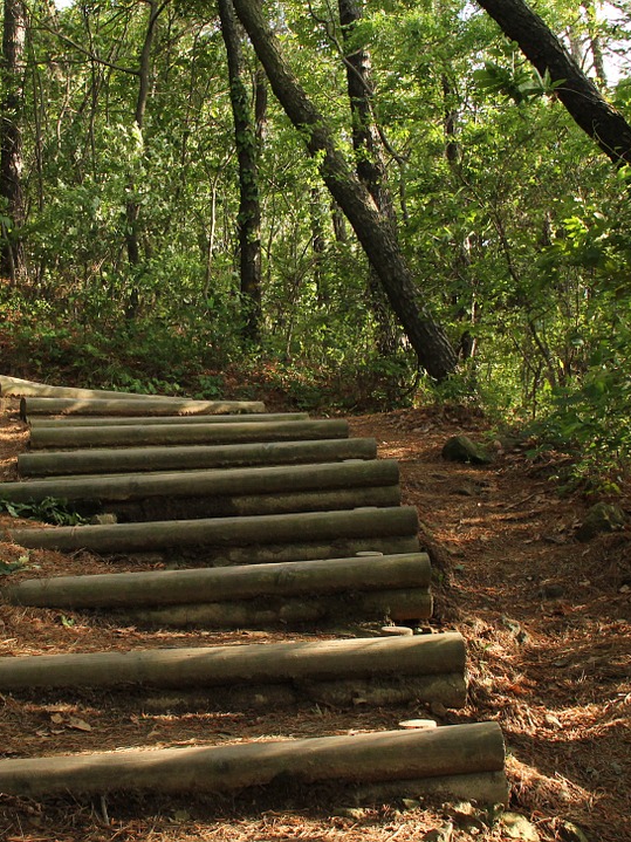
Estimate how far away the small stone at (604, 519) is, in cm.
591.8
